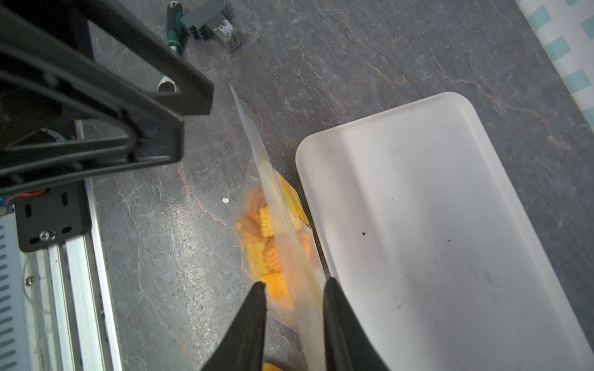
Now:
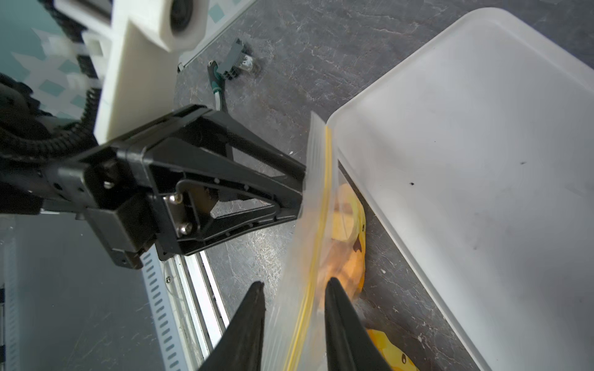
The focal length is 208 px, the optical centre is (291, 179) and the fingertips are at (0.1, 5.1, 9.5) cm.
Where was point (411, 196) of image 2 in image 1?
[360, 244]
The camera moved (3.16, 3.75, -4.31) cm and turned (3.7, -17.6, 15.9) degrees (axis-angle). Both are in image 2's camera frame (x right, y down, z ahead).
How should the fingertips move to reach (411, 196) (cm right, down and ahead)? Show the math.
Match in image 1: (360, 244)
Lens distortion: small
With the camera's turn undone = (360, 244) rotated by (-3.7, 17.6, -15.9) degrees = (466, 237)
Parallax in x = 466 − 411 = 55 px
Pixels from centre = 466 − 291 = 175 px
Depth = (focal length × move right − pixels from centre × move ahead) ÷ parallax = (208 × 3.16 − 175 × (-4.31)) ÷ 55 = (657.28 − (-754.25)) ÷ 55 = 1411.53 ÷ 55 = 25.7 cm
Right of the camera ≈ 14.9 cm
Down from the camera ≈ 1.9 cm
From the fingertips = (right, down, depth) − fingertips = (14.9, 1.9, 25.7) − (0.1, 5.1, 9.5) = (14.8, -3.2, 16.2) cm
Is that point where the fingertips would close? no
